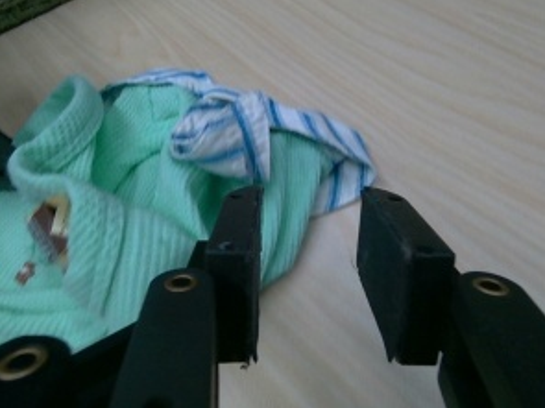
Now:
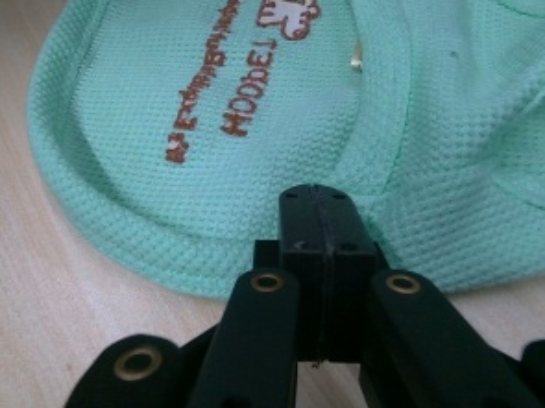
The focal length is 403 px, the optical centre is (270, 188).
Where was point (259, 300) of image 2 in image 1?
on the gripper
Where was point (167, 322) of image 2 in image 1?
hidden
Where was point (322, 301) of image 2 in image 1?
on the gripper
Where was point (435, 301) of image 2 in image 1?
on the gripper
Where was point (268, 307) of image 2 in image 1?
on the gripper
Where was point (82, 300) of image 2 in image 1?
out of view
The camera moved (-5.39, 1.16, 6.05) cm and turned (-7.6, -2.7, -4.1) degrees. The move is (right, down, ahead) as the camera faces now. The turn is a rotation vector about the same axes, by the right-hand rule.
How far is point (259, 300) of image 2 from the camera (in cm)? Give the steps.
Match in image 1: it moves with the camera, so can't triangulate
Estimated depth ~ 6.5 cm
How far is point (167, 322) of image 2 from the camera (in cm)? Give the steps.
Match in image 1: hidden, so can't triangulate
Estimated depth ~ 10.3 cm
